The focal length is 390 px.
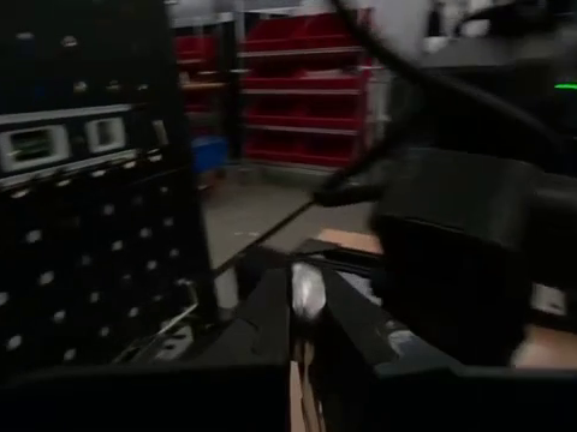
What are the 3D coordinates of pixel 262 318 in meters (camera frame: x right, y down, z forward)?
(-0.005, 0.020, 0.074)

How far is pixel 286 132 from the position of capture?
11.634 feet

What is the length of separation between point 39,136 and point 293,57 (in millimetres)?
3385

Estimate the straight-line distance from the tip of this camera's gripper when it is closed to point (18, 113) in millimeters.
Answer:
241

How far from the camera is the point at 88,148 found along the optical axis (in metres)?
0.29

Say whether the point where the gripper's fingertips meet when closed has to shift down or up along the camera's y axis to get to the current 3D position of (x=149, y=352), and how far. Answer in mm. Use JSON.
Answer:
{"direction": "down", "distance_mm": 106}

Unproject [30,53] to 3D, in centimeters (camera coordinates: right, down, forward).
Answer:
(-17.2, -10.9, 25.0)

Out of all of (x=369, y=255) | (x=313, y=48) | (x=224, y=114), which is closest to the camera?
(x=369, y=255)

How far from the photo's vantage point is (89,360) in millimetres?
299

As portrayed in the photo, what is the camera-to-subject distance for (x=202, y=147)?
3217 mm

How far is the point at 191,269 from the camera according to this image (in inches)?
15.87

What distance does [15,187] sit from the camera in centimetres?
24.3

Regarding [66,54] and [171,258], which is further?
[171,258]

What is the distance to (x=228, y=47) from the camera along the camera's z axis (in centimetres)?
355.7

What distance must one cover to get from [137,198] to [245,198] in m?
3.09

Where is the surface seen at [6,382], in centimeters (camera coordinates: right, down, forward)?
(-18.6, 11.0, 24.4)

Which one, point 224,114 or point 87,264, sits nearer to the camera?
point 87,264

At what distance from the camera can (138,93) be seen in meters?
0.33

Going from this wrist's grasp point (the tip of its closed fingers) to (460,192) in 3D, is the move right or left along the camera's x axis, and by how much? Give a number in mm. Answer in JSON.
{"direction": "right", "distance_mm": 56}

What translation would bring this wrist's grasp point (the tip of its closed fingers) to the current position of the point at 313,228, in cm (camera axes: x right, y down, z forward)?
(16.8, 7.1, 269.8)

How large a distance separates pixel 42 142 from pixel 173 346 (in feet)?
0.75

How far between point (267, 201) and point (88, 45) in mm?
3054

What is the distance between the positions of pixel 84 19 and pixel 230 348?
0.31 metres

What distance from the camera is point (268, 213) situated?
3.05 m

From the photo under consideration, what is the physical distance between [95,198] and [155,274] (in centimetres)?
9.6

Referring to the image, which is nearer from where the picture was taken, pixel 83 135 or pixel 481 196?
pixel 481 196

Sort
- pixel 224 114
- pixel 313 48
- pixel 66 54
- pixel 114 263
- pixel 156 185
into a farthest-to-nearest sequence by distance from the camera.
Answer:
1. pixel 224 114
2. pixel 313 48
3. pixel 156 185
4. pixel 114 263
5. pixel 66 54
